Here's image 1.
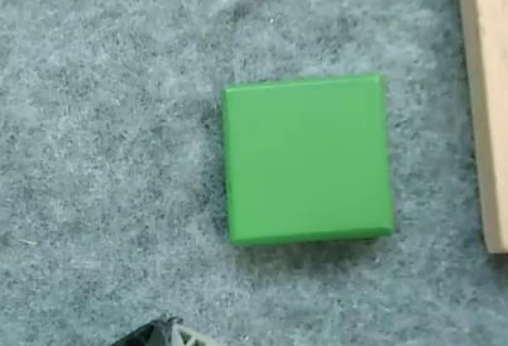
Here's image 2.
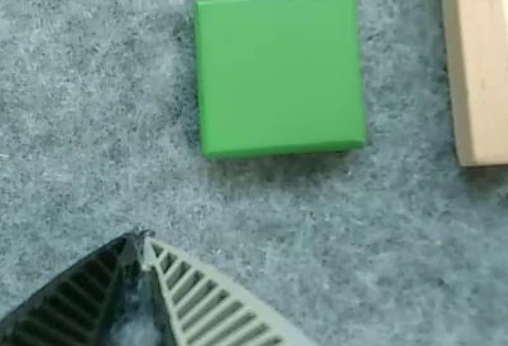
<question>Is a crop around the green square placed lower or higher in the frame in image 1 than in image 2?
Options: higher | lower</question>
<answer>lower</answer>
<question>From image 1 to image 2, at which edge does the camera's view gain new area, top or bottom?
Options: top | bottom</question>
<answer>bottom</answer>
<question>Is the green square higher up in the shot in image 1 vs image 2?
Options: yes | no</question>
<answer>no</answer>
